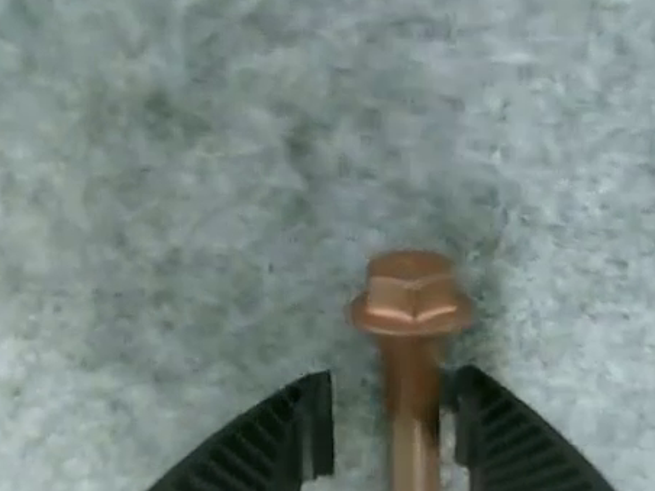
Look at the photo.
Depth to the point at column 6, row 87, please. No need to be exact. 0.12 meters.
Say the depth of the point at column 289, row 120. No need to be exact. 0.11 meters.
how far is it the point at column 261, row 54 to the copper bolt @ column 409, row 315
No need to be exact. 0.05 meters.
